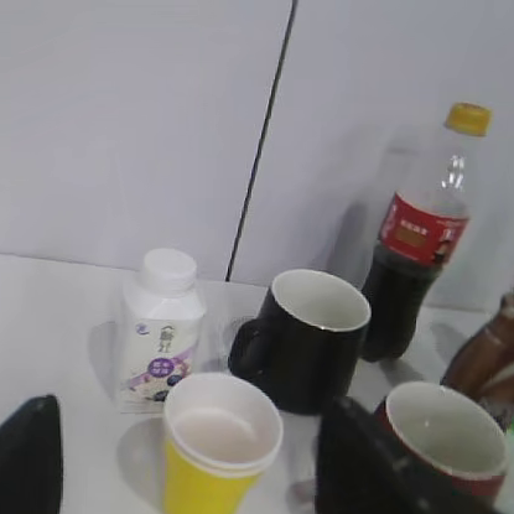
The distance between the lens and the yellow cup at (218, 466) is 13.2 inches.
Compared with the fingertips, the yellow cup at (218, 466) sits off to the side by 0.8 inches to the right.
From the wrist cam's viewpoint, getting the tool on the yellow cup at (218, 466) means going down.
